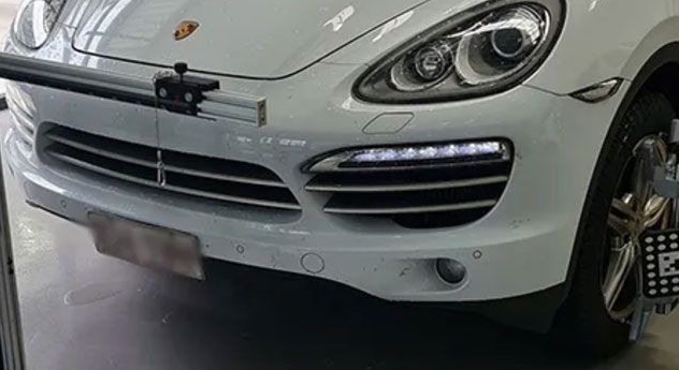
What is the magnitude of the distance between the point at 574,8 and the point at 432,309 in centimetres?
92

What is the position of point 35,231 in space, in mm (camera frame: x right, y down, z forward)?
(-969, 147, 3314)

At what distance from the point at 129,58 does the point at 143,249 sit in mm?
400

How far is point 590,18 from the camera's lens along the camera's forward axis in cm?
209

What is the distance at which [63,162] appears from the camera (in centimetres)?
231

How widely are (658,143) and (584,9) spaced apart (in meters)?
0.44

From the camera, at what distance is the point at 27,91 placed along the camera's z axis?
2329 mm

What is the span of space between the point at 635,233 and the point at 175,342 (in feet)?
3.70

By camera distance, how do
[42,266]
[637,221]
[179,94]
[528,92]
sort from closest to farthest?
[179,94], [528,92], [637,221], [42,266]

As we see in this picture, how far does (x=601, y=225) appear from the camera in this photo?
7.22ft

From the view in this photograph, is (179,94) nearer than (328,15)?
Yes

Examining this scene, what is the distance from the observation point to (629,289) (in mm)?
2479

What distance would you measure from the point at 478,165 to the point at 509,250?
0.17 metres

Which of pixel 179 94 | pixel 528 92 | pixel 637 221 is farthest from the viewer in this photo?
pixel 637 221

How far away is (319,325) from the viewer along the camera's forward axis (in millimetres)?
2654

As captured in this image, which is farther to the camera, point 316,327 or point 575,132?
point 316,327

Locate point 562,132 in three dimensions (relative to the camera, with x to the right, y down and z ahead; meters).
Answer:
(0.42, -0.10, 1.99)

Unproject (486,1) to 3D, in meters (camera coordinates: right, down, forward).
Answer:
(0.29, -0.37, 2.08)

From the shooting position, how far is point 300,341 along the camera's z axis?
2585mm

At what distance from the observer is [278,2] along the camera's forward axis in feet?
7.14

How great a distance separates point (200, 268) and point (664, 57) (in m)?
1.10

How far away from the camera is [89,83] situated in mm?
1481

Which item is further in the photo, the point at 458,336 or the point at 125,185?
the point at 458,336
